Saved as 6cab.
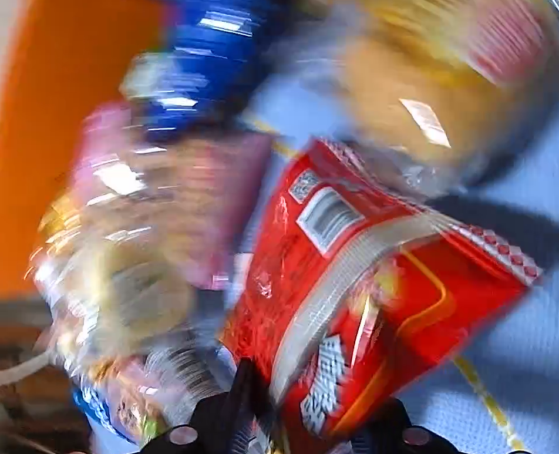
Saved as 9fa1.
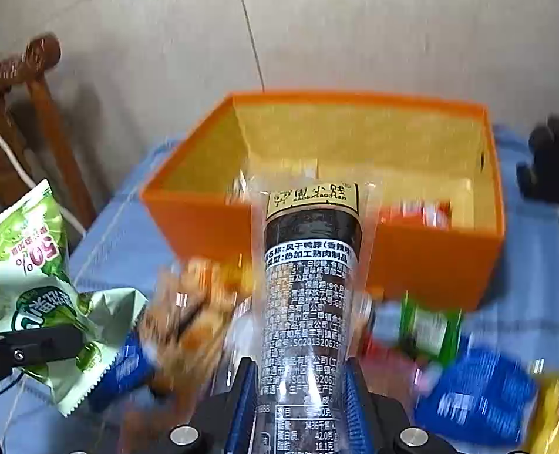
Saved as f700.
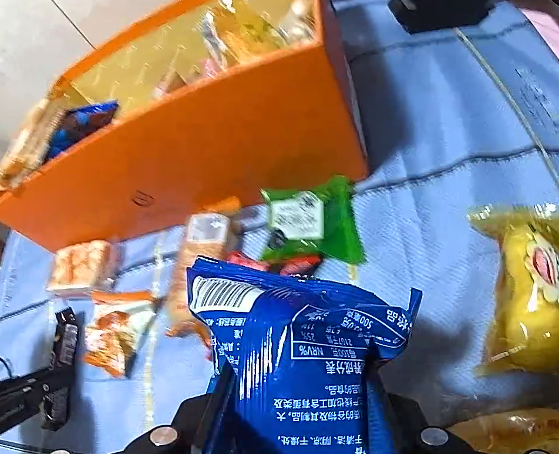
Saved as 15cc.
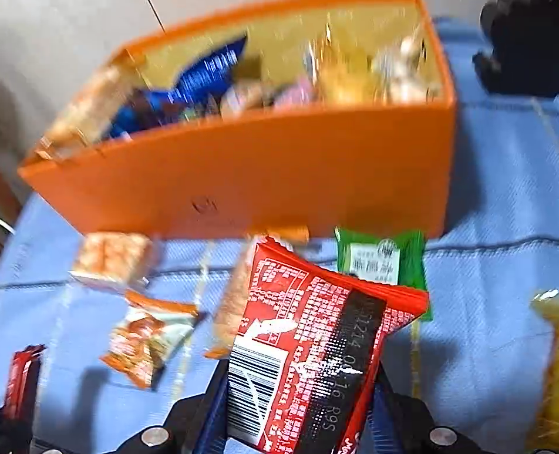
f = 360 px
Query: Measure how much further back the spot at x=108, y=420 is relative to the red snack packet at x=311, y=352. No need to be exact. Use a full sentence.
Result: Along the viewing axis, the spot at x=108, y=420 lies beyond the red snack packet at x=311, y=352 by 126 mm.
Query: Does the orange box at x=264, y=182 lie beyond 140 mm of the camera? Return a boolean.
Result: true
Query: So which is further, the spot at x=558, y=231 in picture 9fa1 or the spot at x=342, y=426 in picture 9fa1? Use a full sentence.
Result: Of the two, the spot at x=558, y=231 in picture 9fa1 and the spot at x=342, y=426 in picture 9fa1, the farther is the spot at x=558, y=231 in picture 9fa1.
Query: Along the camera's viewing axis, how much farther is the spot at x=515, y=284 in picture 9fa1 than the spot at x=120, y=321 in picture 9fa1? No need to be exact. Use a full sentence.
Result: The additional distance from the camera to the spot at x=515, y=284 in picture 9fa1, beyond the spot at x=120, y=321 in picture 9fa1, is 143 mm.
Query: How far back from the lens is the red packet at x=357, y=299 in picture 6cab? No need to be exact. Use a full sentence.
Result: The red packet at x=357, y=299 in picture 6cab sits 83 mm from the camera.
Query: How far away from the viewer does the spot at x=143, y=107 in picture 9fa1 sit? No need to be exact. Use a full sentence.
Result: The picture puts the spot at x=143, y=107 in picture 9fa1 at a depth of 613 mm.
